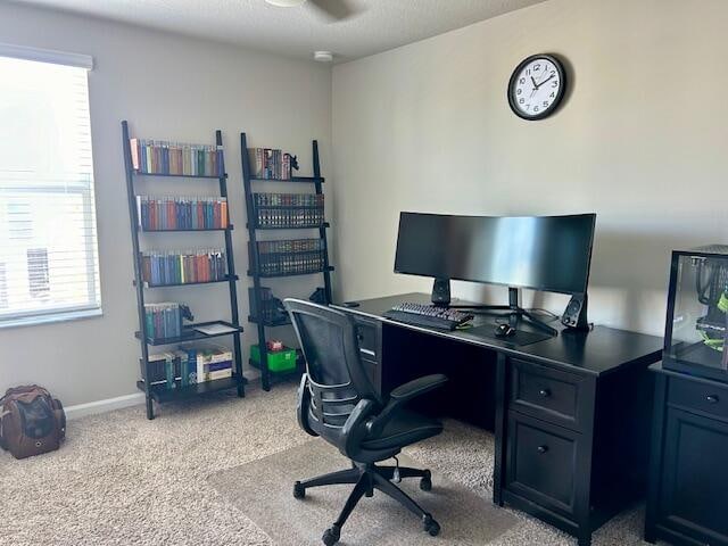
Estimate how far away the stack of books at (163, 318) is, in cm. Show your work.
Endpoints: (145, 321), (182, 321)
True size ≈ 23.1 cm
Apparent size = 182 - 145 = 37 px
Focal length ≈ 560 px
Depth = focal length × true size / apparent size = 560 × 23.1 / 37 = 349.6 cm
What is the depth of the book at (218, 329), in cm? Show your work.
Endpoints: (194, 329), (237, 329)
True size ≈ 28.3 cm
Apparent size = 237 - 194 = 43 px
Depth = focal length × true size / apparent size = 560 × 28.3 / 43 = 368.6 cm
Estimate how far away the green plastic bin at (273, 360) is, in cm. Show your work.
Endpoints: (249, 357), (297, 360)
True size ≈ 34.2 cm
Apparent size = √((297 - 249)² + (360 - 357)²) = 48 px
Depth = focal length × true size / apparent size = 560 × 34.2 / 48 = 399.0 cm
